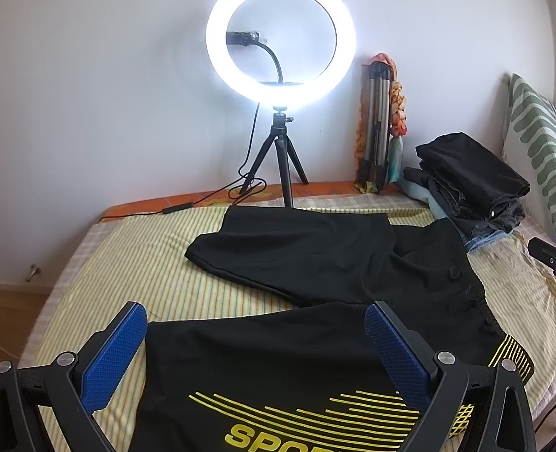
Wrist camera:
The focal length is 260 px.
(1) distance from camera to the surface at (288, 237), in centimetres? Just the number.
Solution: 41.2
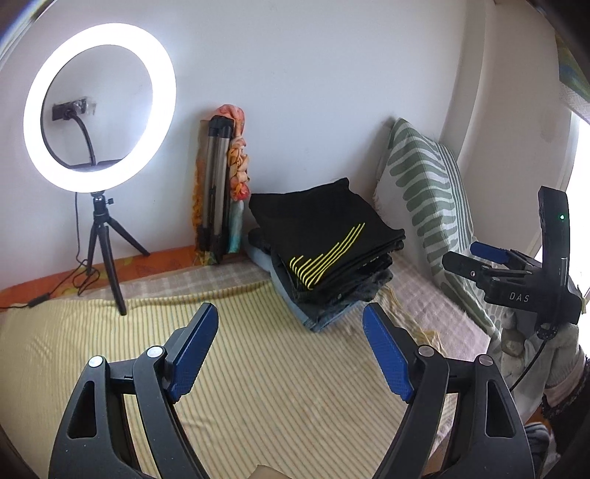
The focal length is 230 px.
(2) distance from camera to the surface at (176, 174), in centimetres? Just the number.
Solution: 39.2
